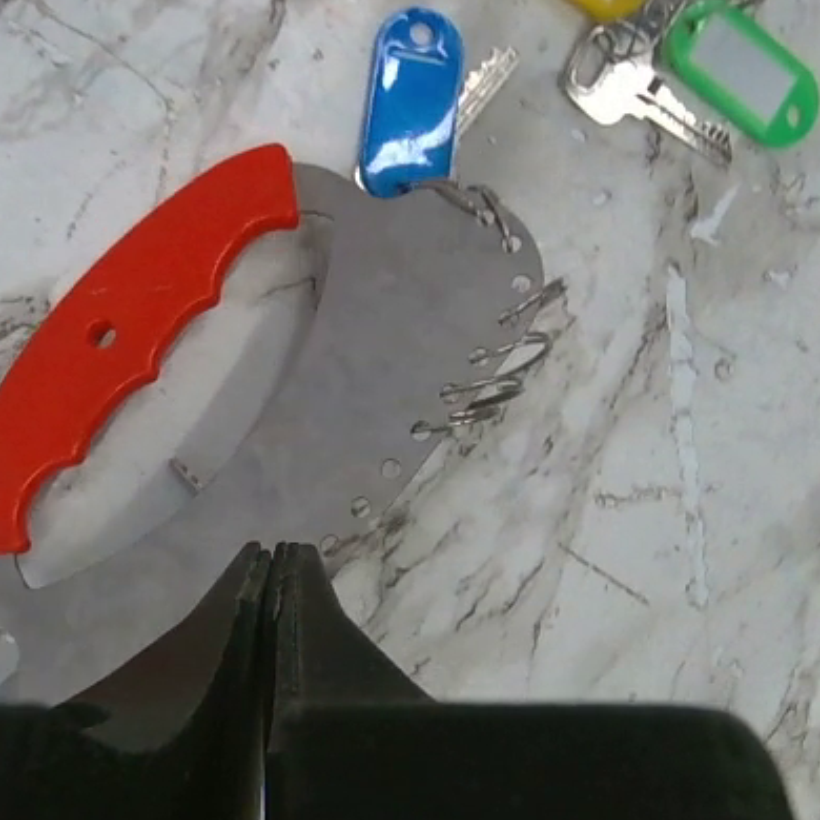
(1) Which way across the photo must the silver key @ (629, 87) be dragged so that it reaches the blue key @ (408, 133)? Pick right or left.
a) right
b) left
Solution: b
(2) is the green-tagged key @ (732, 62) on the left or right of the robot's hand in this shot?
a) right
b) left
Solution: a
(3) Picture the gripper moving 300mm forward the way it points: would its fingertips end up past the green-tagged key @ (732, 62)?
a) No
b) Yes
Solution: b
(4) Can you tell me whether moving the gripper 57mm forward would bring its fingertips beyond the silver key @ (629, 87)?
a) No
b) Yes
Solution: a
